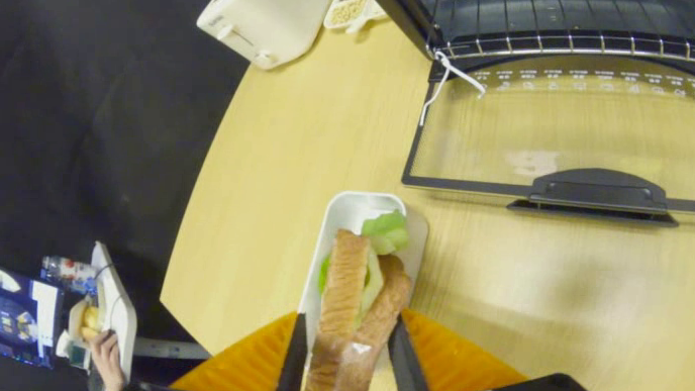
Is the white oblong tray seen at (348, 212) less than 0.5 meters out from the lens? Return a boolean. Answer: true
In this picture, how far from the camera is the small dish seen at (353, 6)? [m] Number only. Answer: 0.414
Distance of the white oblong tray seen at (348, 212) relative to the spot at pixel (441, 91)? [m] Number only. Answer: 0.158
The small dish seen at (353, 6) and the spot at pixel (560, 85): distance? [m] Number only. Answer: 0.345
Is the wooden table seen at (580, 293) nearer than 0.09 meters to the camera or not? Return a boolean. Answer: false
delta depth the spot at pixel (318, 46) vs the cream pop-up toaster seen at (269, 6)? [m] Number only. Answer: 0.107
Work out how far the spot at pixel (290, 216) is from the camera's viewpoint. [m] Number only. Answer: 0.356
